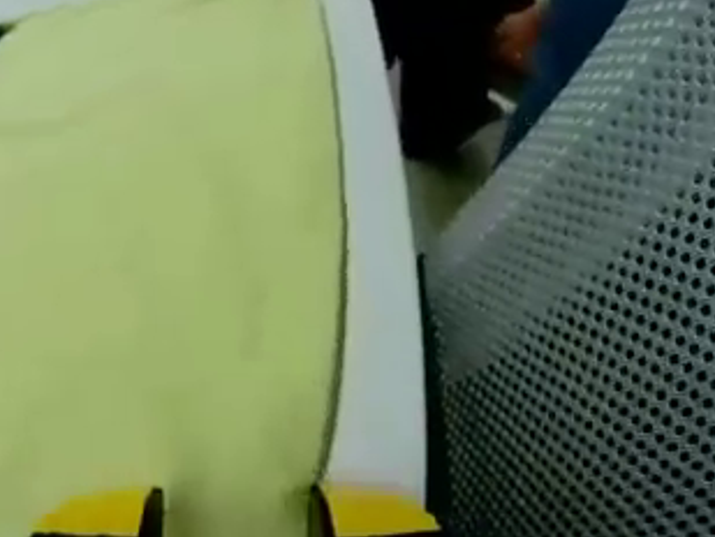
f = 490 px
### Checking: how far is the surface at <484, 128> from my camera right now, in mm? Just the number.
1307

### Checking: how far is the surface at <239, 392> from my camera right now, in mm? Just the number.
139

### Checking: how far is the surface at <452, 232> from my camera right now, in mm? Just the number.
172

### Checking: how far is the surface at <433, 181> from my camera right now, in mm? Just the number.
1213

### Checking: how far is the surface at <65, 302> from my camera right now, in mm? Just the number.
152

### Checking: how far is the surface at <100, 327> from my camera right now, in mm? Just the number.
147

